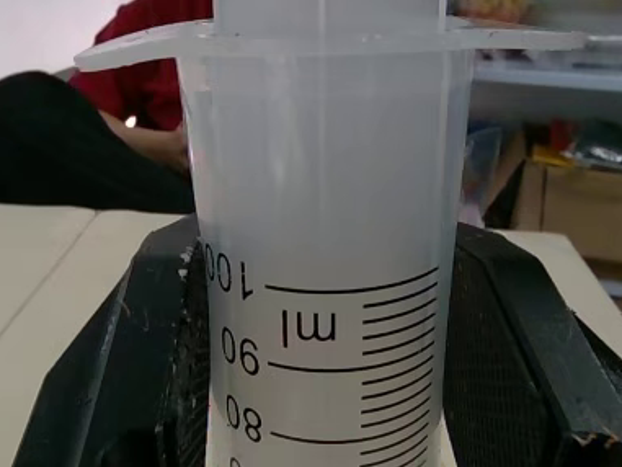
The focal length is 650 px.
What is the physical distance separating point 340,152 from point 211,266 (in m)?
0.024

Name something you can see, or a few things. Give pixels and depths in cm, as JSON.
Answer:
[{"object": "syringe", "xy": [319, 283], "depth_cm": 7.6}]

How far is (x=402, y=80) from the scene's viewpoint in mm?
70

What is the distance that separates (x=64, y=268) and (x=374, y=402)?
0.413 meters

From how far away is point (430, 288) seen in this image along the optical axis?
0.081 metres

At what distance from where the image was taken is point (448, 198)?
79 mm

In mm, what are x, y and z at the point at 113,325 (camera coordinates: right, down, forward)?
(-22, 10, 69)

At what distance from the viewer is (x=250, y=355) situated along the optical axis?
0.082 m

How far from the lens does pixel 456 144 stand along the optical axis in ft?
0.255

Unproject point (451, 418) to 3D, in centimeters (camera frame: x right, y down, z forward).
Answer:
(1.8, 2.5, 8.9)

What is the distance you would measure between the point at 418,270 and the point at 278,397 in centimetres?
2.4

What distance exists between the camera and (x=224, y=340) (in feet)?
0.278

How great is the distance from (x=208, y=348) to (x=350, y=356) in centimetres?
2.1

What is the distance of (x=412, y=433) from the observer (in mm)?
86

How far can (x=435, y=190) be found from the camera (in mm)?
77
